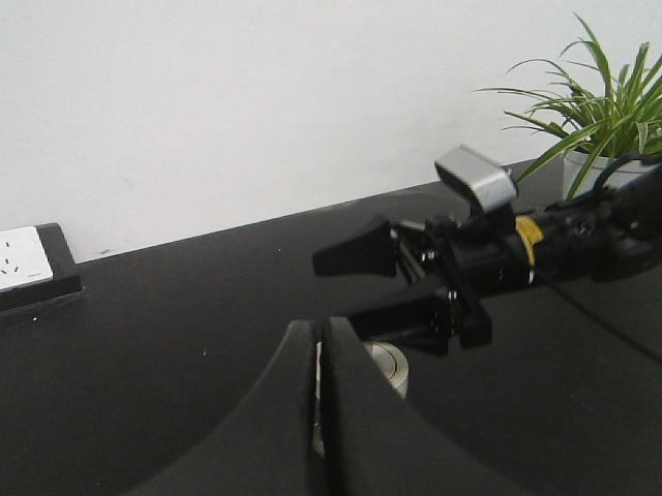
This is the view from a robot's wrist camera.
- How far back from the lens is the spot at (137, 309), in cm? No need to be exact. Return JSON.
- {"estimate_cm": 64}
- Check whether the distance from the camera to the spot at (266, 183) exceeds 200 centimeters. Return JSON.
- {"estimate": false}
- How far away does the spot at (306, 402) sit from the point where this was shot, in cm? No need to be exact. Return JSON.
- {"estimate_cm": 8}
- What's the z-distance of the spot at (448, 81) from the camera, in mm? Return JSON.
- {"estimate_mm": 1138}
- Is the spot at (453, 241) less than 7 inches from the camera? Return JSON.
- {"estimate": false}
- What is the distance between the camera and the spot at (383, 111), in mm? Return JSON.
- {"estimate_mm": 1050}
